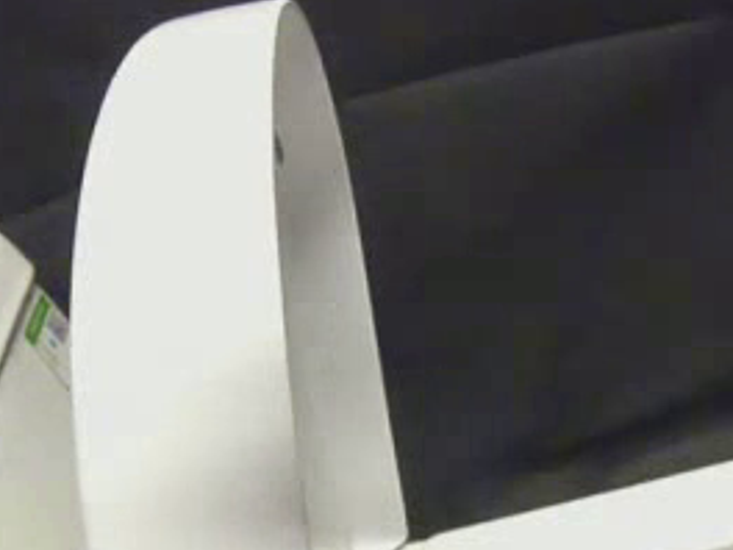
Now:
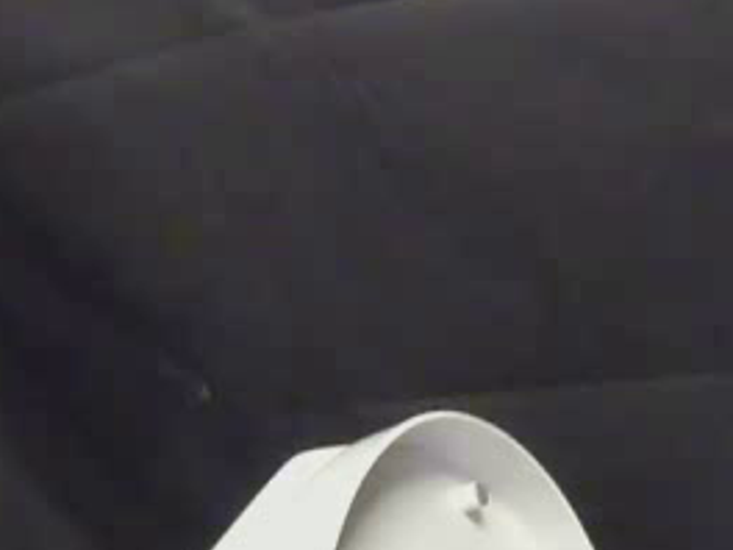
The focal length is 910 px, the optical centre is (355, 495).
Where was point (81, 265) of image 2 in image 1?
out of view
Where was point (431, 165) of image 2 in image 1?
out of view
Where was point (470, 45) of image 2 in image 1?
out of view
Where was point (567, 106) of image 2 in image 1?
out of view
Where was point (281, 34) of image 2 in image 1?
out of view
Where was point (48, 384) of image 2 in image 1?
out of view
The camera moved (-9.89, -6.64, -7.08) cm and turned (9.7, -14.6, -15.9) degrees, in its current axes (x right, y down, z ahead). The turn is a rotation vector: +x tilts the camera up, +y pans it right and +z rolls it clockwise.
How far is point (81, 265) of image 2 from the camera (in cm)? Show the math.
Match in image 1: out of view, so can't triangulate
Estimated depth ≈ 77.9 cm
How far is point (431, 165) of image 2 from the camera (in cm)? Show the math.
Match in image 1: out of view, so can't triangulate
Estimated depth ≈ 65.4 cm
